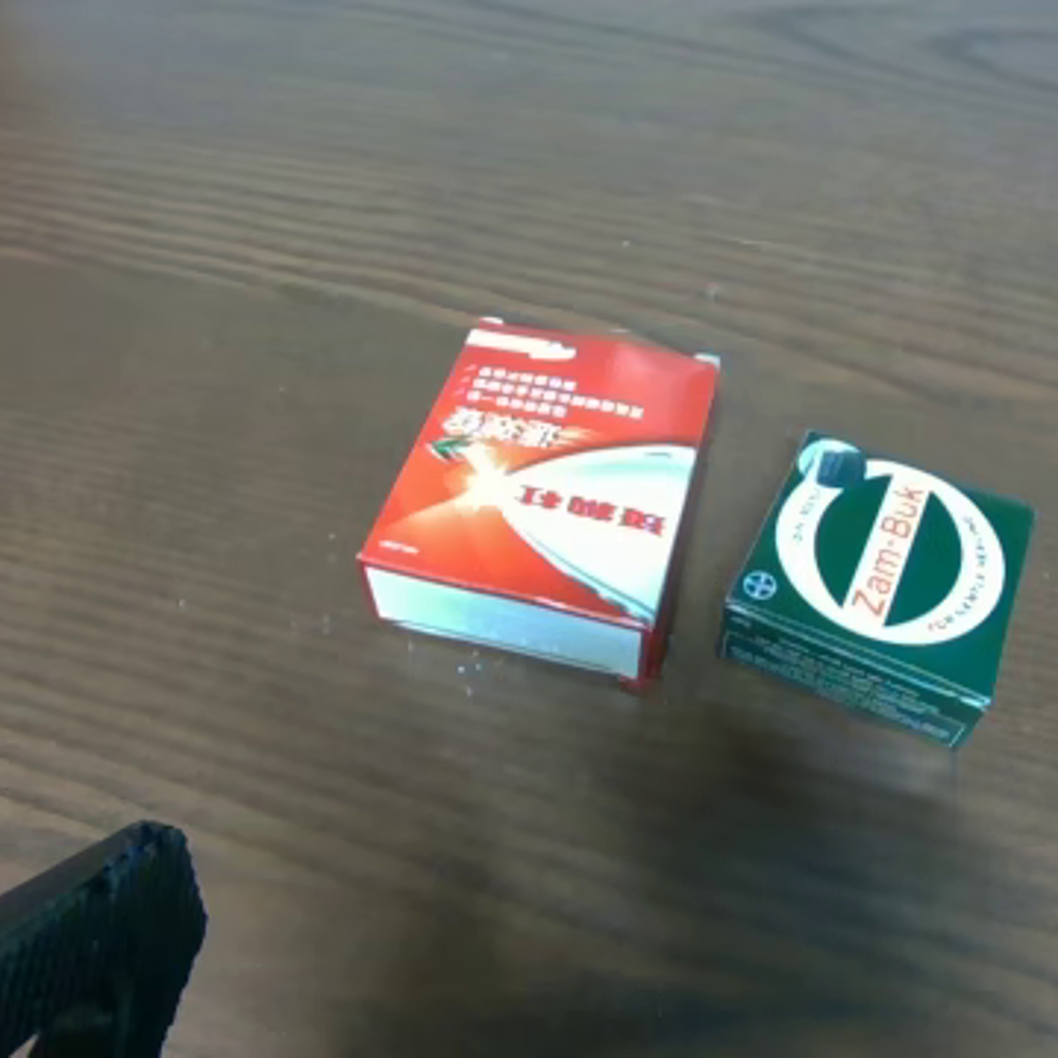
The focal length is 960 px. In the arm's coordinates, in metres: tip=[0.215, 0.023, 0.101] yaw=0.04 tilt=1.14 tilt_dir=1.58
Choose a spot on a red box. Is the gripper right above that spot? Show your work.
Red box: pixel (518, 553)
Spot straight below the gripper: below the image
Offset right in the image: about -0.020 m
Offset up in the image: about 0.102 m
Image right, in the arm's axes = (cos(yaw), sin(yaw)) = (cos(0.04), sin(0.04)) = (0.999, 0.040)
Image up, in the arm's axes = (-sin(yaw), cos(yaw)) = (-0.040, 0.999)
Move = offset right * image right + offset up * image up = -0.020 * (0.999, 0.040) + 0.102 * (-0.040, 0.999) = (-0.024, 0.101) m
Target = tip + move = (0.215, 0.023) + (-0.024, 0.101) = (0.191, 0.124) m
Distance to move = sqrt((-0.024)^2 + 0.101^2) = 0.104 m
Lined up (within 0.02 m)? 0.104 >= 0.02, so no
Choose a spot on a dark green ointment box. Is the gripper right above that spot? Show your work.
Dark green ointment box: pixel (877, 577)
Spot straight below the gripper: below the image
Offset right in the image: about 0.065 m
Offset up in the image: about 0.100 m
Image right, in the arm's axes = (cos(yaw), sin(yaw)) = (cos(0.04), sin(0.04)) = (0.999, 0.040)
Image up, in the arm's axes = (-sin(yaw), cos(yaw)) = (-0.040, 0.999)
Move = offset right * image right + offset up * image up = 0.065 * (0.999, 0.040) + 0.100 * (-0.040, 0.999) = (0.061, 0.103) m
Target = tip + move = (0.215, 0.023) + (0.061, 0.103) = (0.276, 0.126) m
Distance to move = sqrt(0.061^2 + 0.103^2) = 0.120 m
Lined up (within 0.02 m)? 0.120 >= 0.02, so no
